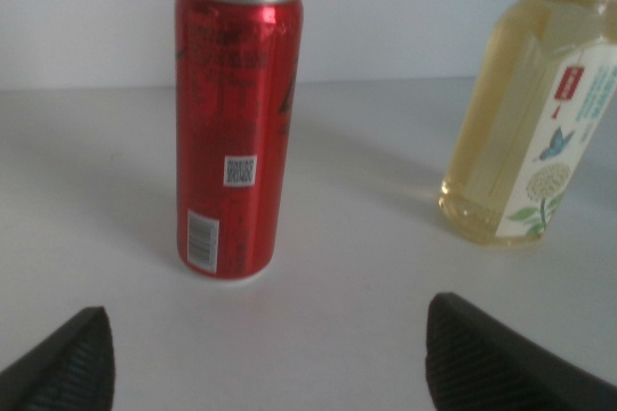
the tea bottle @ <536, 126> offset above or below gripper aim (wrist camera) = 0.004 meters up
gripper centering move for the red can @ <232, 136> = 0.014 meters to the left, 0.016 meters up
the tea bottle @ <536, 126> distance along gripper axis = 0.185 meters
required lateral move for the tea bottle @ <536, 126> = right
